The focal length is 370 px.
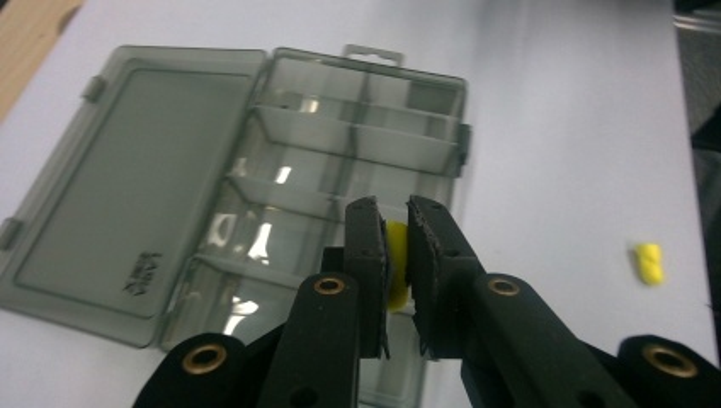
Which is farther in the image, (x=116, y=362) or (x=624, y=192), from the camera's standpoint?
(x=624, y=192)

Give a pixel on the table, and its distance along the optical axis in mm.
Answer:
(563, 203), 252 mm

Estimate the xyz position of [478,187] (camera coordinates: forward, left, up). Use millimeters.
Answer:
(256, -82, 11)

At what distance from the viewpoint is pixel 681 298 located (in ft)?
0.76

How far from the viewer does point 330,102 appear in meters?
0.27

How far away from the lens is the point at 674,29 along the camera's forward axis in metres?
0.31

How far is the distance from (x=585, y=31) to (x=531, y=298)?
329mm

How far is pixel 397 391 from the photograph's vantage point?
0.21 m

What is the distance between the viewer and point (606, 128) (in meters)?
0.27

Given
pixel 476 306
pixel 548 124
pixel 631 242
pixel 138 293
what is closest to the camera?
pixel 476 306

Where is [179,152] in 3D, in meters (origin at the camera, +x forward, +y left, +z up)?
(0.263, 0.130, 0.037)

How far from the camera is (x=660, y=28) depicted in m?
0.31

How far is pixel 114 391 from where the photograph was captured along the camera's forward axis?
0.21 meters

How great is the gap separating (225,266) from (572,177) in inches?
9.35

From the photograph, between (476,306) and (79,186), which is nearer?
(476,306)

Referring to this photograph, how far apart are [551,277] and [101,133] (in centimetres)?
32.9

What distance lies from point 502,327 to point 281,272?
0.587 feet

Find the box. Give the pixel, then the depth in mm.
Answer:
[281,170], 259 mm

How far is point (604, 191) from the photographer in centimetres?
25.6
